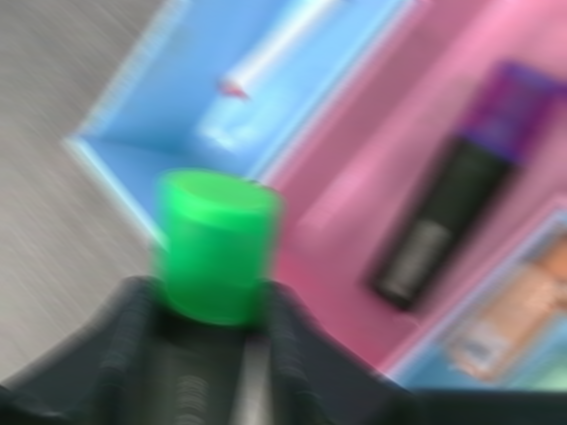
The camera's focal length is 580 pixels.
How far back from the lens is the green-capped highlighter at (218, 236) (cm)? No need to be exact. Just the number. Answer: 12
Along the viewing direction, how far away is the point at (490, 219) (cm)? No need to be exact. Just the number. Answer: 24
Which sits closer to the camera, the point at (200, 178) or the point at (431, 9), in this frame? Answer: point at (200, 178)
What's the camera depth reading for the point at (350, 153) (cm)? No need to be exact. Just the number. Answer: 24
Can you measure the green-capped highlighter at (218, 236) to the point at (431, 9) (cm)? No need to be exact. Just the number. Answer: 12
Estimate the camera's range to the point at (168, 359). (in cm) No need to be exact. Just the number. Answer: 13
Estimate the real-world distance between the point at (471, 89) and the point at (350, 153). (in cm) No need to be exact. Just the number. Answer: 6
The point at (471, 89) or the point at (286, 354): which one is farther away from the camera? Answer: point at (471, 89)
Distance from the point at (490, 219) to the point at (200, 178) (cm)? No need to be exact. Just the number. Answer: 15
